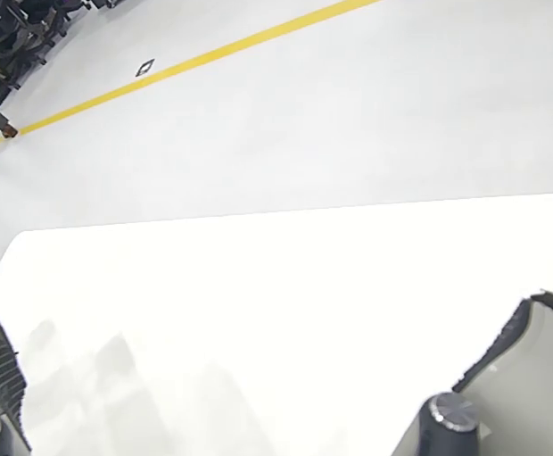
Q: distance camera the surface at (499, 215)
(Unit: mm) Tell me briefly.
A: Along the camera's viewing axis, the surface at (499, 215) is 336 millimetres out.
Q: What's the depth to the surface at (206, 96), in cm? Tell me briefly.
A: The surface at (206, 96) lies at roughly 201.8 centimetres from the camera.
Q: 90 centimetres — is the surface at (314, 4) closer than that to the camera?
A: no
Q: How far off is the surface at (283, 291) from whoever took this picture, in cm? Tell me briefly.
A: Seen from the camera, the surface at (283, 291) lies at a depth of 39.8 centimetres.
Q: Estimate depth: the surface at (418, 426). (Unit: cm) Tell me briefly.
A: The estimated depth of the surface at (418, 426) from the camera is 7.7 centimetres.
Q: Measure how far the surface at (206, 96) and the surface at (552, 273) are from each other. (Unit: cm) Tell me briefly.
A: The distance from the surface at (206, 96) to the surface at (552, 273) is 191.3 centimetres.
